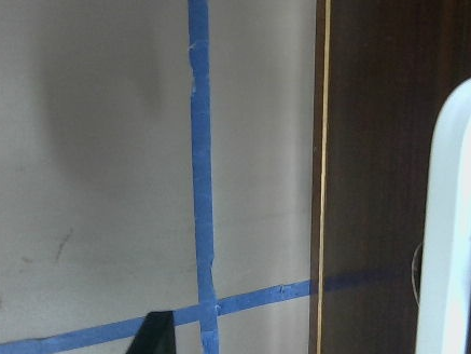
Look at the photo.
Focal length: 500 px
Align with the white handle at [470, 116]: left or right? With the gripper as reference, the white handle at [470, 116] sits to the right.
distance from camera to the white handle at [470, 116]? Judging by eye, the white handle at [470, 116] is 12.1 cm from the camera.
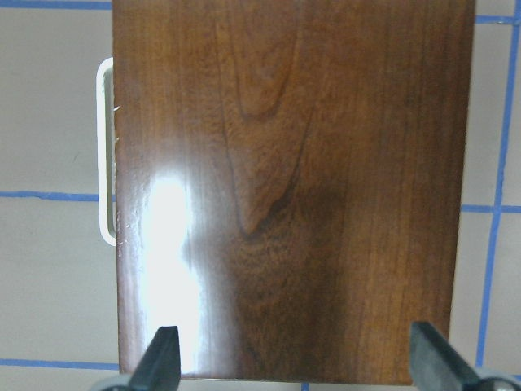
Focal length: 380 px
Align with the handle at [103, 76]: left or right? With the gripper as reference, the handle at [103, 76] sits to the left.
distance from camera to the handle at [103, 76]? Judging by eye, the handle at [103, 76] is 32.4 cm from the camera.
